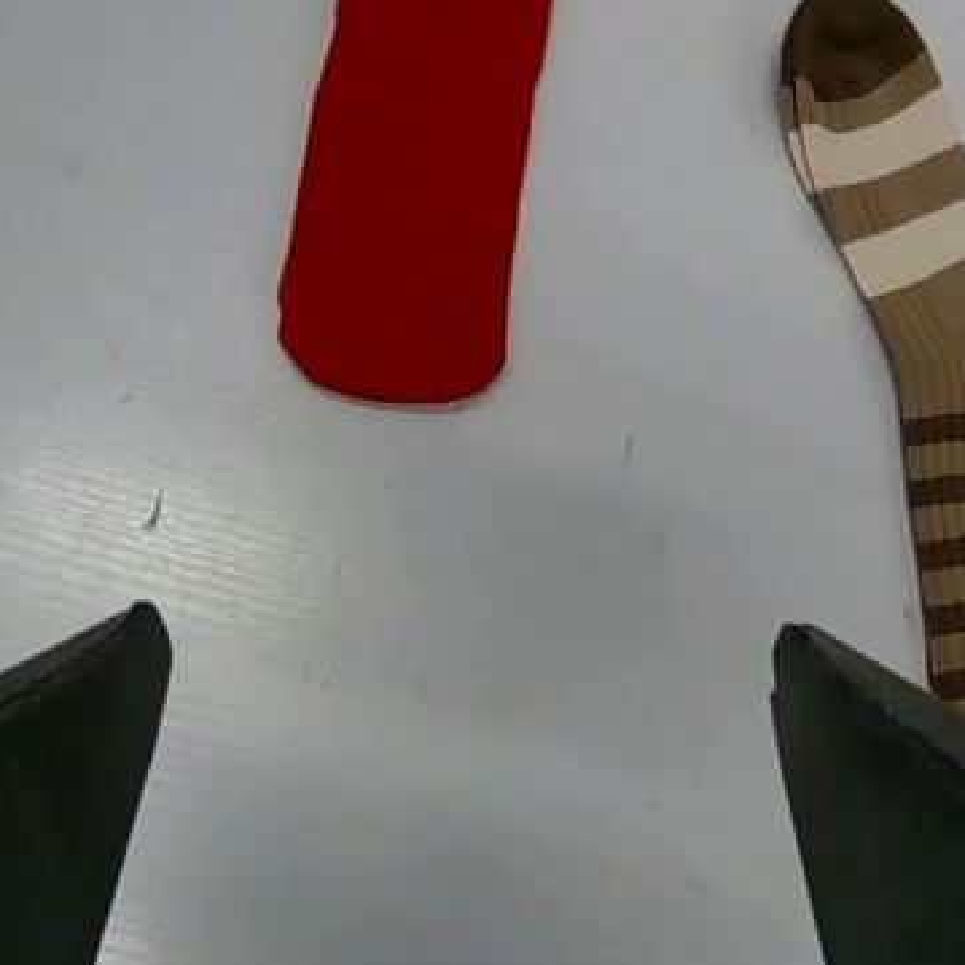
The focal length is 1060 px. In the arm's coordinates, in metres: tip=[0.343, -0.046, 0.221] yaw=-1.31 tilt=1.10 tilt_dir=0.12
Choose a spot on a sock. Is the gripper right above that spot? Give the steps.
Sock: pixel (396, 270)
Where the gripper would land: (331, 692)
Gap right in the image ≈ 0.015 m
Gap up in the image ≈ 0.146 m
Image right, in the arm's axes = (cos(yaw), sin(yaw)) = (cos(-1.31), sin(-1.31)) = (0.258, -0.966)
Image up, in the arm's axes = (-sin(yaw), cos(yaw)) = (0.966, 0.258)
Move = gap right × image right + gap up × image up = 0.015 × (0.258, -0.966) + 0.146 × (0.966, 0.258) = (0.145, 0.023) m
Target = tip + move = (0.343, -0.046) + (0.145, 0.023) = (0.488, -0.023) m
Distance to move = √(0.145² + 0.023²) = 0.147 m
Lined up (within 0.02 m)? 0.147 ≥ 0.02, so no
